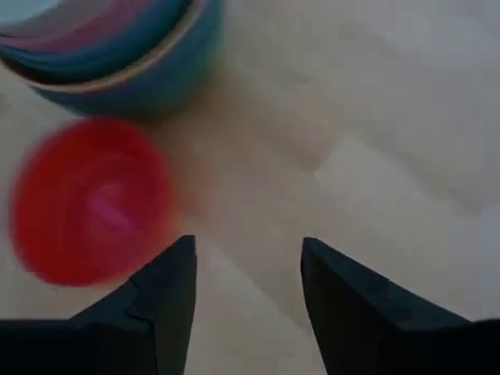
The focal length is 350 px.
1. Suppose the robot wants the red bowl seen at [93, 211] to leave its view as fast as possible. Should it rotate the camera right or left?
A: right
B: left
A: right
2. Would the test x > width / 2 evaluate to true for the blue bowl seen at [96, 62]?
A: no
B: yes
A: no
3. Which side edge of the image, right or left, would the blue bowl seen at [96, 62] reach if pushed sideways along the longest route out?
A: left
B: right
B: right
